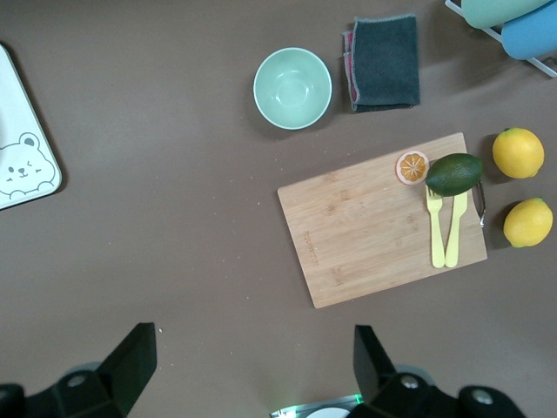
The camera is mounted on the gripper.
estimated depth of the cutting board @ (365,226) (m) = 0.60
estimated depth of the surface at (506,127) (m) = 0.57
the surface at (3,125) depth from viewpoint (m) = 0.58
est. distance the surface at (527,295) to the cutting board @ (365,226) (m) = 0.35
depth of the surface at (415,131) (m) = 0.58
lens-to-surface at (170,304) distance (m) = 0.65
